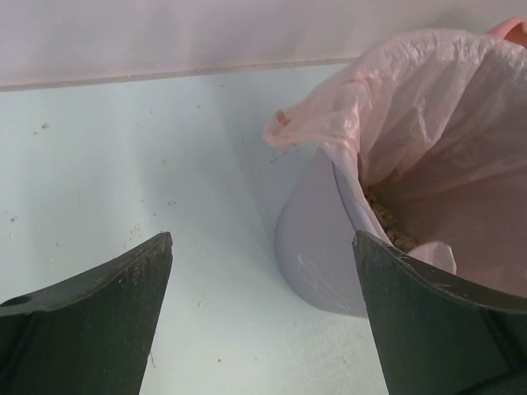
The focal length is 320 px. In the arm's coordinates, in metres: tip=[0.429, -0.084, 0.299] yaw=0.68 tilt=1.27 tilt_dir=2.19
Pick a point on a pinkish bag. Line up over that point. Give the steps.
Pinkish bag: at (422, 123)
Where the gripper would land: (219, 297)
Error right in the picture ≈ 0.170 m
Error up in the picture ≈ 0.144 m
Picture right, in the arm's axes = (cos(yaw), sin(yaw)) = (cos(0.68), sin(0.68)) = (0.778, 0.629)
Picture up, in the arm's axes = (-sin(yaw), cos(yaw)) = (-0.629, 0.778)
Move = error right × picture right + error up × picture up = 0.170 × (0.778, 0.629) + 0.144 × (-0.629, 0.778) = (0.042, 0.219) m
Target = tip + move = (0.429, -0.084) + (0.042, 0.219) = (0.471, 0.135) m
Distance to move = √(0.042² + 0.219²) = 0.223 m
Lined up to begin with (within 0.02 m)? 0.223 ≥ 0.02, so no
